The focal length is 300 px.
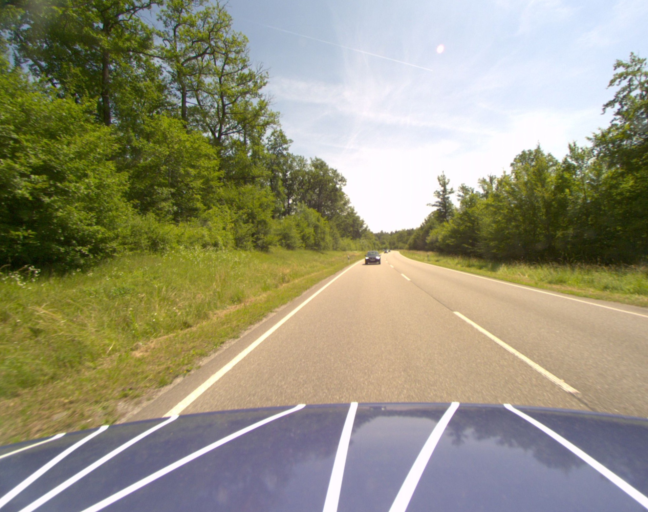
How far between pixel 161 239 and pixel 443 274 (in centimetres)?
1568

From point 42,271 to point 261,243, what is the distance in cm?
1802

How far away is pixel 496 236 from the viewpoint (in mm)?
23142

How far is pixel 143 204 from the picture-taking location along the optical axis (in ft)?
75.8

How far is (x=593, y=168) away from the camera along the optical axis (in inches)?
736

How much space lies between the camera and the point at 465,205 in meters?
37.2

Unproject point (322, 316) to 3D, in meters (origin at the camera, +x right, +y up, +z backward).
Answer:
(0.01, -1.55, -7.76)

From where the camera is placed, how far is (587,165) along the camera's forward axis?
732 inches

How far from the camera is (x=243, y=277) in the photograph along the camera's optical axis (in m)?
15.0

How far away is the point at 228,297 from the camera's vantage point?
9.93m

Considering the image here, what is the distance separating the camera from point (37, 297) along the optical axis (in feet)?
23.7

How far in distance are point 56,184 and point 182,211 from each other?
1611cm

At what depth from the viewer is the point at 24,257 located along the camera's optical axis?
8.41 m

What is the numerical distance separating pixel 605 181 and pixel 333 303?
21591mm

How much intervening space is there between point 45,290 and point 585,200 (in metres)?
28.4

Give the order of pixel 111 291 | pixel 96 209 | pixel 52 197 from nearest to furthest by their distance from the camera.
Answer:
pixel 111 291 → pixel 52 197 → pixel 96 209

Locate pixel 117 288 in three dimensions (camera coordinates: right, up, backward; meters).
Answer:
(-5.67, -0.91, -9.01)

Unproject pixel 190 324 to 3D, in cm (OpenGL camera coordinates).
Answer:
(-325, -171, -783)

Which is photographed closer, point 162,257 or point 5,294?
point 5,294

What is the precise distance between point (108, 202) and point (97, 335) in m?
5.37

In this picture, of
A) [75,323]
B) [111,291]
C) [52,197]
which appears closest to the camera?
[75,323]

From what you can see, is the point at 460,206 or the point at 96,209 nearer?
the point at 96,209
